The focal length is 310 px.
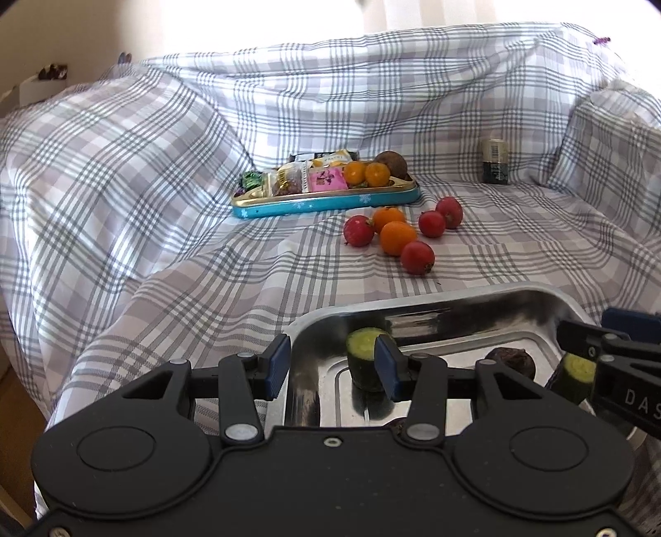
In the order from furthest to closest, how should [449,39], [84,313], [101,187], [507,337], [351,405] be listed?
[449,39] > [101,187] > [84,313] > [507,337] > [351,405]

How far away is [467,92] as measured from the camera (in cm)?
49.9

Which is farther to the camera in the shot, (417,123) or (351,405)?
(417,123)

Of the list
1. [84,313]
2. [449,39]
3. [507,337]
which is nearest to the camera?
[507,337]

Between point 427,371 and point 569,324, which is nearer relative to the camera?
point 427,371

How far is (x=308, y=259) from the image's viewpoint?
32.8 cm

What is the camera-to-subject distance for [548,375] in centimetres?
18.5

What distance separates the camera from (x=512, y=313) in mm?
232

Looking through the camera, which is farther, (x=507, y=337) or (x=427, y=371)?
(x=507, y=337)

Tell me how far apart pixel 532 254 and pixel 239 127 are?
23.36 inches

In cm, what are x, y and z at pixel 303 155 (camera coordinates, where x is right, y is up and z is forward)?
(-6.1, 23.6, 60.4)

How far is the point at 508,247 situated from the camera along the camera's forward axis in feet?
1.04

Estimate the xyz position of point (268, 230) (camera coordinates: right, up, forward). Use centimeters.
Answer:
(-8.9, 5.2, 41.1)

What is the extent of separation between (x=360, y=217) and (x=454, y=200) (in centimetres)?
13.2

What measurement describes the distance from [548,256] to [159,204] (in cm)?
51.7

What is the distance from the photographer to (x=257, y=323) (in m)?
0.24

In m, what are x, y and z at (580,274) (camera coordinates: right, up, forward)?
(0.273, -0.006, 0.258)

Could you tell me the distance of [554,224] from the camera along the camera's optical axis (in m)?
0.36

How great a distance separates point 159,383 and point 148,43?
82.7 centimetres

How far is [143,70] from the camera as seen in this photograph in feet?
1.58

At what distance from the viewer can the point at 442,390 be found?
7.7 cm

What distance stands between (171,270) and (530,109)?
672 mm

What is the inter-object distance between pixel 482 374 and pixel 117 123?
0.54 metres
